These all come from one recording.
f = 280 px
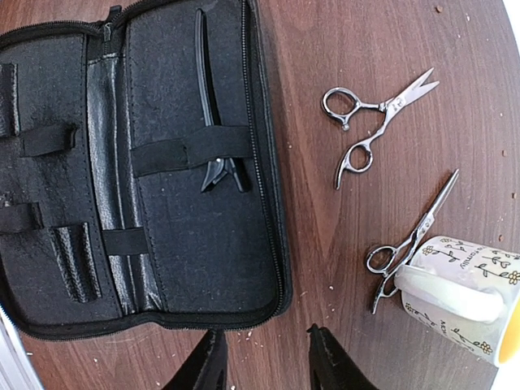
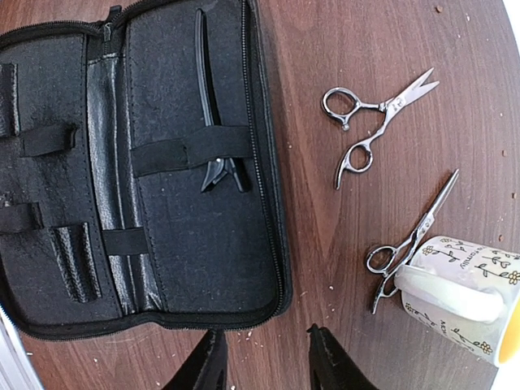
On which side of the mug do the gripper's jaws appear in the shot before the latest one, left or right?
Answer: left
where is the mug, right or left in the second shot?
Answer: right
